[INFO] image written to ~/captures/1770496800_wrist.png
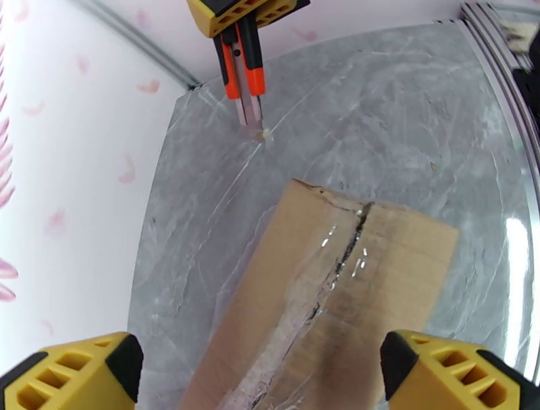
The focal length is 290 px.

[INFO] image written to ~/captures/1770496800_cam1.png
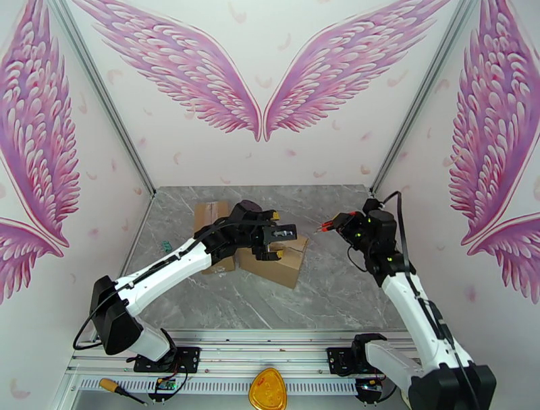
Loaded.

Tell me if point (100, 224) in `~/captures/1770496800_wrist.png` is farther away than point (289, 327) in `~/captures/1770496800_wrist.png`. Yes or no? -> Yes
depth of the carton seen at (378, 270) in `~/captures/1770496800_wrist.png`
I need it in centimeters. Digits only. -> 15.3
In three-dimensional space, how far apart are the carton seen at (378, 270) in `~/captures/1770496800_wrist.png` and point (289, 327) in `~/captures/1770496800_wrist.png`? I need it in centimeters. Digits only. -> 6.8
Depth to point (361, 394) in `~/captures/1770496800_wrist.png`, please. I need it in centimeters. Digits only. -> 13.5
